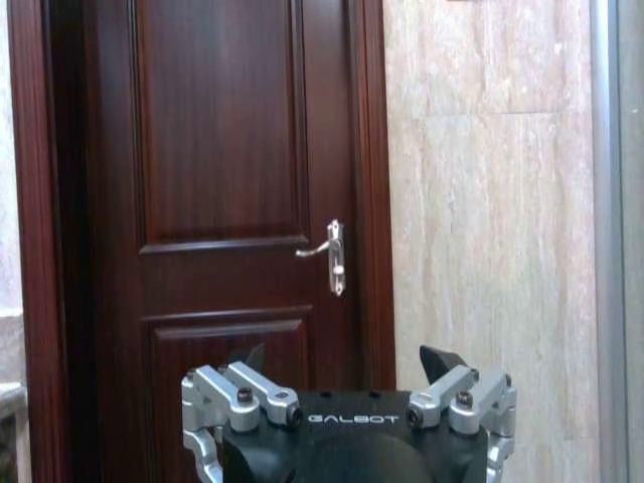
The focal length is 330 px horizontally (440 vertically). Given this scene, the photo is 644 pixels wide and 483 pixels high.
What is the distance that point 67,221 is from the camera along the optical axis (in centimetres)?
76.3

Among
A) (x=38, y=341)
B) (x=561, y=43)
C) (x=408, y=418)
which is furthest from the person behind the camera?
(x=561, y=43)

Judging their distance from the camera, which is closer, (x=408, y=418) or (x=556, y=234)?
(x=408, y=418)

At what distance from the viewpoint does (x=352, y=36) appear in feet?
2.617

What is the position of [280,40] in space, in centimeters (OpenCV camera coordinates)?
(-12.1, -39.6, 85.2)

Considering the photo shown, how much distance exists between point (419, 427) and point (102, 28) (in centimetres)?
103.4

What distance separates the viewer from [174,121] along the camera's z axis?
2.768 ft

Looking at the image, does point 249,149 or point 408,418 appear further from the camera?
point 249,149

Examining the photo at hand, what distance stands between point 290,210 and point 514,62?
0.609 m

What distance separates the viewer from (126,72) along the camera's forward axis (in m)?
0.834

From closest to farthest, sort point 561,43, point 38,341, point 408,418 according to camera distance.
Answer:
point 408,418 < point 38,341 < point 561,43

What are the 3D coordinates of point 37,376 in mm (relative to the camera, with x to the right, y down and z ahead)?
(-640, 223, 721)

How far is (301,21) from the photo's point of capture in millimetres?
852

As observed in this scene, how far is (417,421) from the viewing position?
0.127m

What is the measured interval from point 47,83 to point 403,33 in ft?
2.645

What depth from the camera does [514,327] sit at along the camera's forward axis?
78.0 cm

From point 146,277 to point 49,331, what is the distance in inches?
8.22

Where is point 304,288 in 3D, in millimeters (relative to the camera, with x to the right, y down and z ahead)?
(-59, 89, 863)

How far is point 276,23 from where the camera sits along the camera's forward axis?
85.0 cm

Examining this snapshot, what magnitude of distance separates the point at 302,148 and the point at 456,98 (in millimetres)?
388

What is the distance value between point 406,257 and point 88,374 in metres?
0.813

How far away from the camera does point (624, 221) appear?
73.9cm

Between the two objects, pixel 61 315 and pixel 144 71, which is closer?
pixel 61 315
